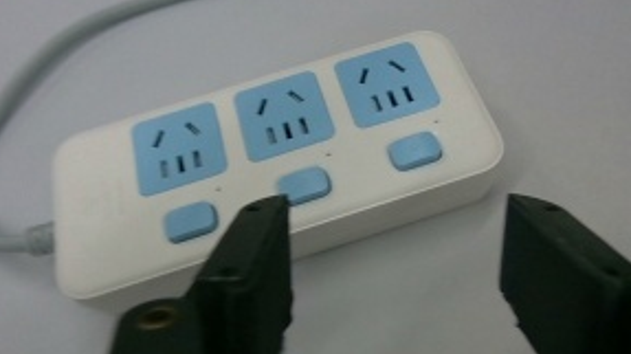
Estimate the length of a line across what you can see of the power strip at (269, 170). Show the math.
True size ≈ 16.5 cm
Opposite edges: (55, 236), (482, 105)
Apparent size = √((482 − 55)² + (236 − 105)²) = 447 px
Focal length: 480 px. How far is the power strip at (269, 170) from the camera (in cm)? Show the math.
Distance = focal length × true size ÷ apparent size = 480 × 16.5 ÷ 447 = 17.7 cm
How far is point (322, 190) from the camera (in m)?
0.169
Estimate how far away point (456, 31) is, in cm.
23.7
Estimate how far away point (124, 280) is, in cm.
16.3
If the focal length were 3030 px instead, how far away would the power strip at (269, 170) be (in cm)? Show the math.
Distance = focal length × true size ÷ apparent size = 3030 × 16.5 ÷ 447 = 111.8 cm
